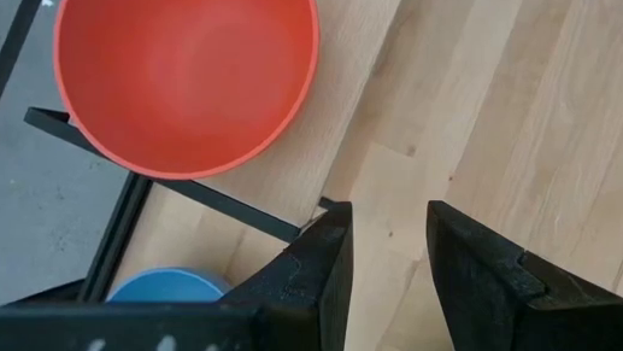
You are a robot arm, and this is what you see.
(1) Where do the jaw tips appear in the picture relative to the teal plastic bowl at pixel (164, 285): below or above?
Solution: The jaw tips appear above the teal plastic bowl at pixel (164, 285) in the picture.
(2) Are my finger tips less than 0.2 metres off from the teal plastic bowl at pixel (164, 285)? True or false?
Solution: False
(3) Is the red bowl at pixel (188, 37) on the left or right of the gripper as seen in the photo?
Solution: From what I can see, left.
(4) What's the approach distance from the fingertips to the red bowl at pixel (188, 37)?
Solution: Roughly 7 inches ahead of the tips.
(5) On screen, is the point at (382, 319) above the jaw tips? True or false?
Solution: False.
